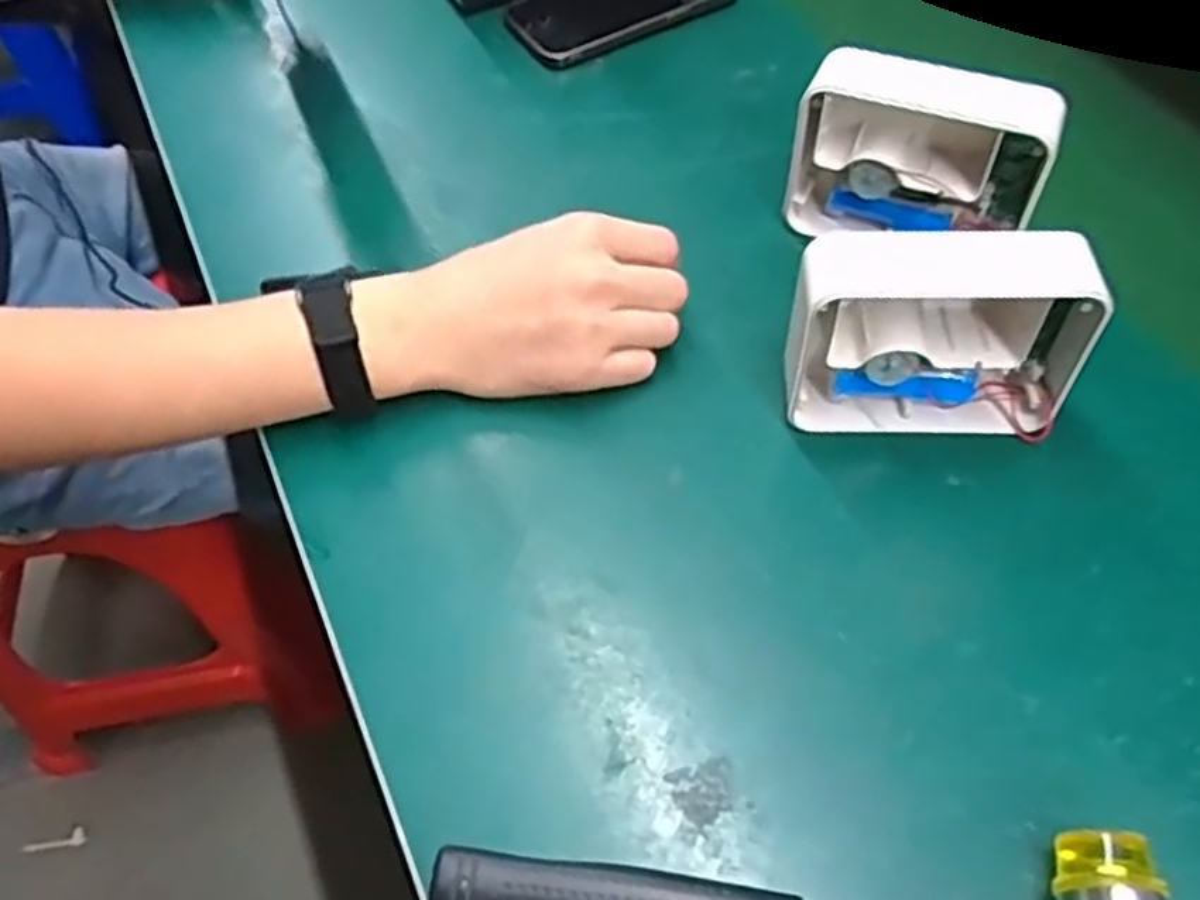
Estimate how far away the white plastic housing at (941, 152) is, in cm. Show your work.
Edge pixels: (793, 141), (1061, 141)
Physical size ~ 14.5 cm
Size in pixels = 1061 - 793 = 268 px
Focal length ~ 960 px
Depth = focal length * physical size / size in pixels = 960 * 14.5 / 268 = 51.9 cm
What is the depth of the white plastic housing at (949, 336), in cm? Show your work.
Edge pixels: (788, 321), (1110, 321)
Physical size ~ 15.0 cm
Size in pixels = 1110 - 788 = 322 px
Depth = focal length * physical size / size in pixels = 960 * 15.0 / 322 = 44.7 cm
